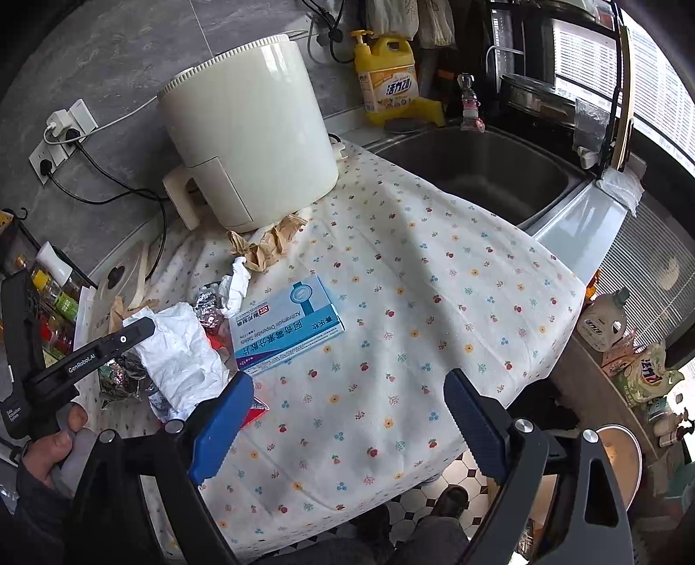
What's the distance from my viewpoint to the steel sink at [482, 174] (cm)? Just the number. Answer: 52.0
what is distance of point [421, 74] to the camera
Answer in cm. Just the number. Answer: 47.3
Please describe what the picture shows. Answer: The picture shows a kitchen counter covered with a patterned cloth, holding a white appliance, a blue and white box and crumpled wrappers beside a sink, with a gripper in the foreground.
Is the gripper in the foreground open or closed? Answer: The gripper is open.
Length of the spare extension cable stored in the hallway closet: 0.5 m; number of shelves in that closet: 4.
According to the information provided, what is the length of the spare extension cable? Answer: 0.5 m
